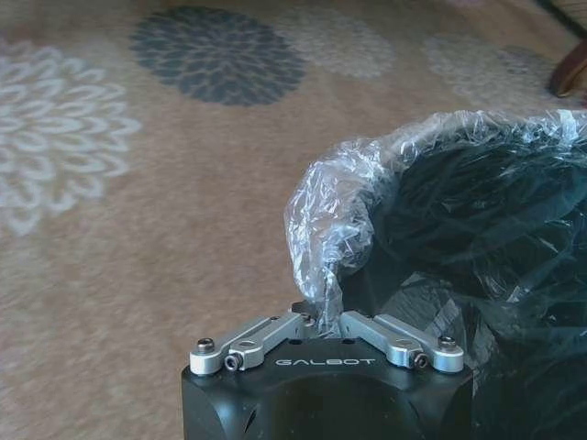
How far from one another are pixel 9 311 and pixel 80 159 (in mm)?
243

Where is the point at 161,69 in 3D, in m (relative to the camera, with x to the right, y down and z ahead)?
(-0.267, -0.313, 0.718)

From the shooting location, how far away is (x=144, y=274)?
475 mm

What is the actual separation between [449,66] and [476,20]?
459 millimetres

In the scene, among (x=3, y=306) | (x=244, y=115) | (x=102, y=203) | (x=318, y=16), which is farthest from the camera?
(x=318, y=16)

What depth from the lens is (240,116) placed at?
0.698 metres

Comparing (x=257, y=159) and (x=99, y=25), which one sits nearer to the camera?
(x=257, y=159)

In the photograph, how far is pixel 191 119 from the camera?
65.9 cm

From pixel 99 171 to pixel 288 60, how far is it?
0.521 meters

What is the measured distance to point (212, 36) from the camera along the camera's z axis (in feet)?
2.719

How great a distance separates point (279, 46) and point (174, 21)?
0.807 feet

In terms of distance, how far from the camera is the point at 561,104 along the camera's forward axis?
3.630 ft

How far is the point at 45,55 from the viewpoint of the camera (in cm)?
65.5

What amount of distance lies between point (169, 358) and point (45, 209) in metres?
0.271

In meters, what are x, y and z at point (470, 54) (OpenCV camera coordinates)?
(0.559, -0.547, 1.145)

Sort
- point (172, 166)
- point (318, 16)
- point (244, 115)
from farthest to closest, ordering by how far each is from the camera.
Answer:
point (318, 16), point (244, 115), point (172, 166)

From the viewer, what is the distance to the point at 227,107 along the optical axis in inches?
27.73

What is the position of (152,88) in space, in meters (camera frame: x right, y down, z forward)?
(-0.269, -0.259, 0.679)

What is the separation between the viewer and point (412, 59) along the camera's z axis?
1.021 metres

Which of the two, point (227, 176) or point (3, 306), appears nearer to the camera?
point (3, 306)

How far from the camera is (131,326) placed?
435 millimetres

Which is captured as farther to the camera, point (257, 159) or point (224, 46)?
point (224, 46)

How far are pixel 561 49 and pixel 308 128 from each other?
129.6 cm
